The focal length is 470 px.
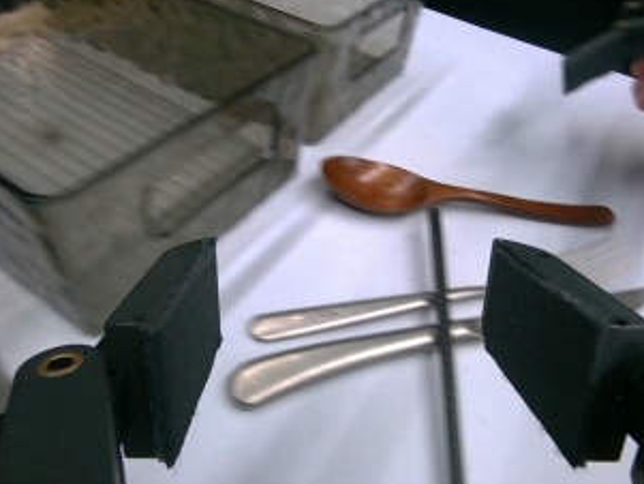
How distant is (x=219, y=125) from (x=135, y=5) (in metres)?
0.160

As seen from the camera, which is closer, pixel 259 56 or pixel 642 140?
pixel 259 56

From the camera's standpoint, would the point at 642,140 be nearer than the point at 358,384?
No

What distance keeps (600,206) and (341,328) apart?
0.189 meters

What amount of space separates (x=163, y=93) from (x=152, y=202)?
169 millimetres

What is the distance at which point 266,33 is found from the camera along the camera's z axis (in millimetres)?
243

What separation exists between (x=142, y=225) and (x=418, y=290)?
0.132m

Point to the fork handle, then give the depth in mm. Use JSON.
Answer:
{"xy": [341, 313], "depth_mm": 211}

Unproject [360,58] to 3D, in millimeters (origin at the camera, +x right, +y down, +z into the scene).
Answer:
(25, -118, 299)

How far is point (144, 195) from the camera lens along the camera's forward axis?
16.7 cm

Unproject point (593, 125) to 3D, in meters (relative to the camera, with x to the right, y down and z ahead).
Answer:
(0.214, -0.092, 0.369)

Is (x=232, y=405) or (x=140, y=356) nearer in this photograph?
(x=140, y=356)

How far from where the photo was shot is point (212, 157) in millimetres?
200

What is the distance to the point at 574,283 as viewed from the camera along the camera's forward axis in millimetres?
80

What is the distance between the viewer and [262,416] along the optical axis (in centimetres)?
17.7

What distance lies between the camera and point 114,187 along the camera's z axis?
0.151m

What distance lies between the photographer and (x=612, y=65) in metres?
0.285

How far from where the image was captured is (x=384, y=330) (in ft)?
0.688
